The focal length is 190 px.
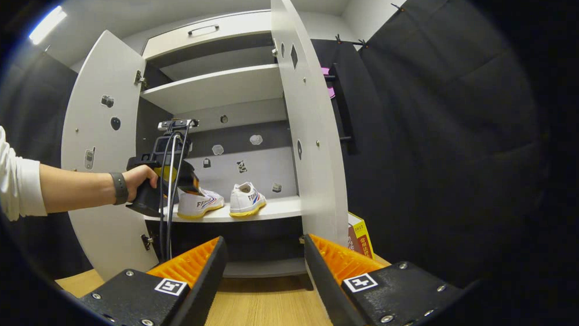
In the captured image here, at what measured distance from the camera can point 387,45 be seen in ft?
2.553

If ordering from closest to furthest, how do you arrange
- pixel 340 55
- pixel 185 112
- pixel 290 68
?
pixel 290 68 < pixel 185 112 < pixel 340 55

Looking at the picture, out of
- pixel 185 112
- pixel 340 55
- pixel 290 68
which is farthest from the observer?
pixel 340 55

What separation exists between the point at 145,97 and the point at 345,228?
2.277ft

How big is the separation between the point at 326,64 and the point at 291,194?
86.7cm

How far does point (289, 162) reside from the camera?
74.7 centimetres

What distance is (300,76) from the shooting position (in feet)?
0.828

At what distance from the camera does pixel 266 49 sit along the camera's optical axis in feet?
1.928

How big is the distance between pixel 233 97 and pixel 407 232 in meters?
1.154

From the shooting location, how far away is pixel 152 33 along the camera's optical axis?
1193mm

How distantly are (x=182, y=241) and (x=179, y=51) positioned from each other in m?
0.863

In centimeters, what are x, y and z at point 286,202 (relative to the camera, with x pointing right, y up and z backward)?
(-0.9, -14.6, -59.9)

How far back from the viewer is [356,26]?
4.645 feet

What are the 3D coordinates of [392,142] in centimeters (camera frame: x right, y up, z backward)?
(57.9, 11.7, -91.8)

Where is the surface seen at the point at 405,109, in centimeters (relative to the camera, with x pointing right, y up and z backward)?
(62.7, 29.6, -80.3)

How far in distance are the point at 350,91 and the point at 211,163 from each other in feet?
2.796

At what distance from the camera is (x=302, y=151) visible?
1.089 ft

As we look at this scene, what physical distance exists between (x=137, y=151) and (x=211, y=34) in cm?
51.8

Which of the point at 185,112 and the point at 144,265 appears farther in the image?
the point at 185,112

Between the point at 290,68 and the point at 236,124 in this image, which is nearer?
the point at 290,68

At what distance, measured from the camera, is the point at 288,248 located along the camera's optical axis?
0.599 meters

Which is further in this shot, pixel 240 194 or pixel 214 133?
pixel 214 133

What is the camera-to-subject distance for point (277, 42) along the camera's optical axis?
0.390 meters
